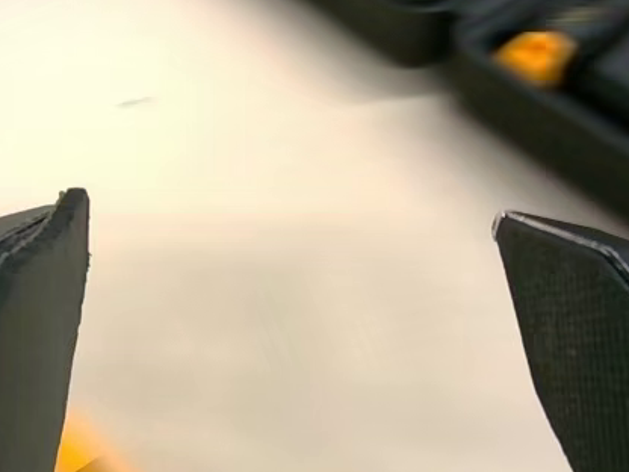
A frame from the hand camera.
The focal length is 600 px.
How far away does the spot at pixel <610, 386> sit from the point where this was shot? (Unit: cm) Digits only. 7.4
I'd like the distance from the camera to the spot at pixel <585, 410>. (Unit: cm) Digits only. 7.9
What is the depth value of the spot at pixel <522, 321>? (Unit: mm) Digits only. 97
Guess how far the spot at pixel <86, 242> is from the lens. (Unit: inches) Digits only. 3.8
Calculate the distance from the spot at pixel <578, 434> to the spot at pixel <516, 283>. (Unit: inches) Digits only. 1.0
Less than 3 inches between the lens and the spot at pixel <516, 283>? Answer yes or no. No.
